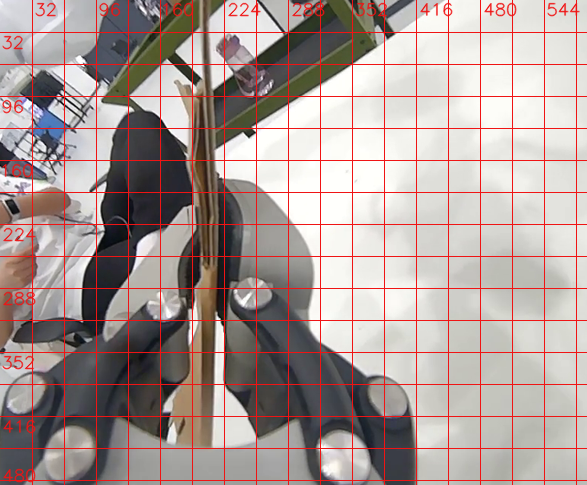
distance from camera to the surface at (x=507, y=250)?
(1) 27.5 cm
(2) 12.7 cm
1
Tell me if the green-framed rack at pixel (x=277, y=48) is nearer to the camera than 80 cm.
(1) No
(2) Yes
1
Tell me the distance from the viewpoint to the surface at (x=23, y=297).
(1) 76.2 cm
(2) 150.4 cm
1
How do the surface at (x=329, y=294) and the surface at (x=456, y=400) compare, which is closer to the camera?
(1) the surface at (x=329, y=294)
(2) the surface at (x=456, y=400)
2
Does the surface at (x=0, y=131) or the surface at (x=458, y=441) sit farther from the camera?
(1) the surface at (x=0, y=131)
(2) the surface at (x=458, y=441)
1
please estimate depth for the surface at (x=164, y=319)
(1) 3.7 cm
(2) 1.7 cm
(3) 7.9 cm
3
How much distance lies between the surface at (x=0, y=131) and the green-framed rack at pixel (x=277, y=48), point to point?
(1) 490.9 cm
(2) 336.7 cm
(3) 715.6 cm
1
